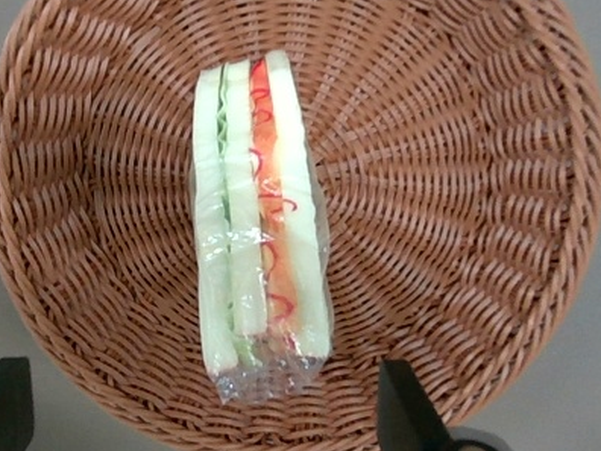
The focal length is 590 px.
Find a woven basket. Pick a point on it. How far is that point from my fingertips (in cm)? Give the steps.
Where the fingertips would meet: at (209, 368), depth ≈ 16.3 cm
Woven basket: at (494, 81), depth ≈ 29.4 cm
Forward = object depth − fingertip depth = 29.4 − 16.3 = 13.1 cm
Right of the fingertips ≈ 13.3 cm
Down from the fingertips ≈ -10.2 cm
Straight-line distance = √(forward² + right² + down²) = √(13.1² + 13.3² + (-10.2)²) = 21.3 cm
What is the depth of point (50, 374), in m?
0.355
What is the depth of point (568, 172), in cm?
27.1
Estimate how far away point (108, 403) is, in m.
0.300
